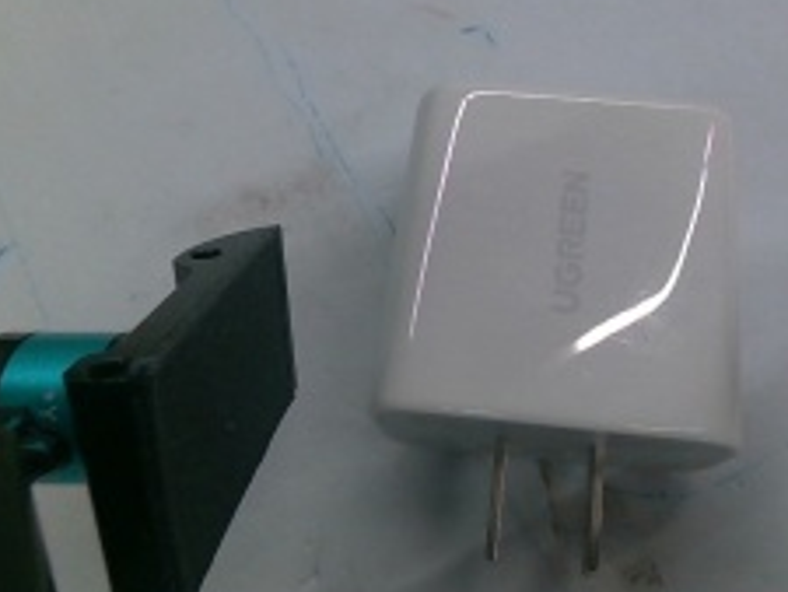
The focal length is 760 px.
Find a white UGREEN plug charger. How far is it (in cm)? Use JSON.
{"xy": [562, 338], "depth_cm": 9.4}
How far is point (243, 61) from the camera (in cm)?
14.4
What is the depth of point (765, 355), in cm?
12.2
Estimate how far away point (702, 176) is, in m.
0.104
